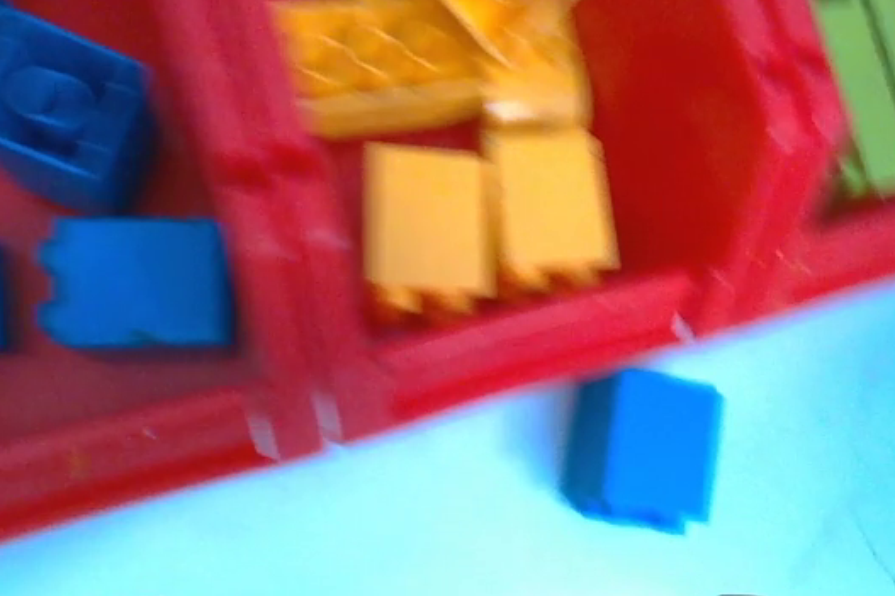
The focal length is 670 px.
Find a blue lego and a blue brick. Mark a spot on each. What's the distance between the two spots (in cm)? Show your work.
Blue lego: at (51, 104), depth ≈ 16.7 cm
Blue brick: at (138, 282), depth ≈ 16.4 cm
Gap in the image plane ≈ 5.1 cm
Depth gap = 16.7 − 16.4 = 0.3 cm
Distance = √(gap in the image plane² + depth gap²) = √(5.1² + 0.3²) = 5.1 cm
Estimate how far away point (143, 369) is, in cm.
19.2
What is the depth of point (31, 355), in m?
0.187
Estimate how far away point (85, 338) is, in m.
0.161
